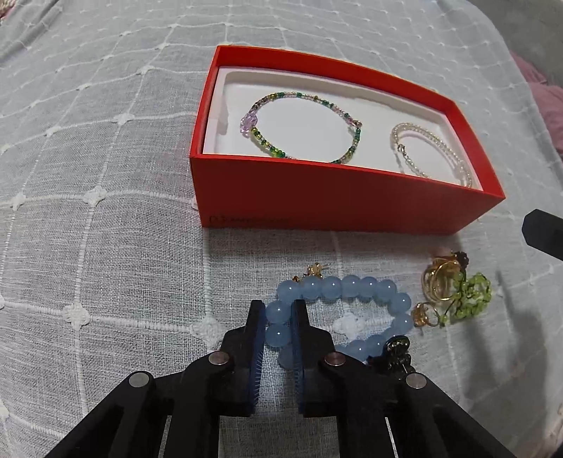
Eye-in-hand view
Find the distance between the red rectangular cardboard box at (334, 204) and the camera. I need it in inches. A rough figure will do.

4 inches

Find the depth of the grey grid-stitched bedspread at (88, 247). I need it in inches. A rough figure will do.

4 inches

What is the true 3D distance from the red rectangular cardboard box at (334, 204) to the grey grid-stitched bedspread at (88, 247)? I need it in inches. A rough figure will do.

5 inches

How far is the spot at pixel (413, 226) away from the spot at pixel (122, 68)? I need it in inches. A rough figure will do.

11 inches

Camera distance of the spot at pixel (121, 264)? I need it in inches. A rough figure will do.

4 inches

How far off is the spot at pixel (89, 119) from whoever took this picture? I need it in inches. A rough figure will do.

5 inches

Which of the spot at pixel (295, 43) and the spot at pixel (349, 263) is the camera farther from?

The spot at pixel (295, 43)

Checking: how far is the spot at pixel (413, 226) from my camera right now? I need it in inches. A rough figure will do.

5 inches

